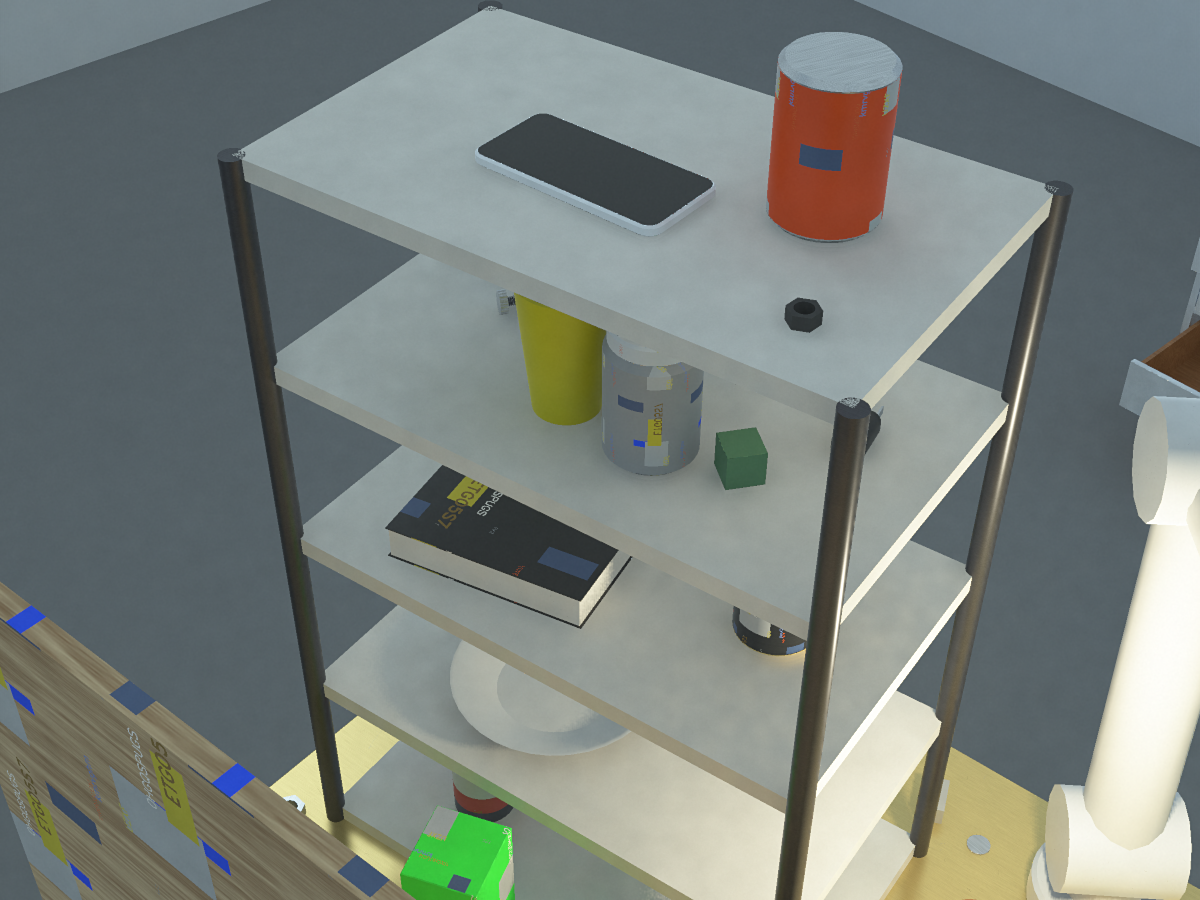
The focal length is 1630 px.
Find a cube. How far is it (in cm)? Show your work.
Position in the image: (740, 458)
Edge pixels: (737, 430), (744, 487)
Size in the image = sqrt((744 - 737)^2 + (487 - 430)^2) = 57 px
Real size ≈ 3.8 cm
Distance = focal length * real size / size in the image = 1630 * 3.8 / 57 = 108.7 cm
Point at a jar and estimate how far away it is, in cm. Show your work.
Position in the image: (649, 408)
Edge pixels: (602, 403), (701, 403)
Size in the image = 701 - 602 = 99 px
Real size ≈ 6.6 cm
Distance = focal length * real size / size in the image = 1630 * 6.6 / 99 = 108.7 cm
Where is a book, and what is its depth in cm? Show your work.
Position in the image: (504, 548)
Edge pixels: (405, 505), (601, 600)
Size in the image = sqrt((601 - 405)^2 + (600 - 505)^2) = 218 px
Real size ≈ 17.8 cm
Distance = focal length * real size / size in the image = 1630 * 17.8 / 218 = 133.1 cm
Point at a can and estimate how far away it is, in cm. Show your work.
Position in the image: (832, 136)
Edge pixels: (825, 242), (842, 32)
Size in the image = sqrt((842 - 825)^2 + (242 - 32)^2) = 211 px
Real size ≈ 12.6 cm
Distance = focal length * real size / size in the image = 1630 * 12.6 / 211 = 97.3 cm
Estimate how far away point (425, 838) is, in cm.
129.2
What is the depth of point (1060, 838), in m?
1.42
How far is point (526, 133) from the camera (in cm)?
110.6
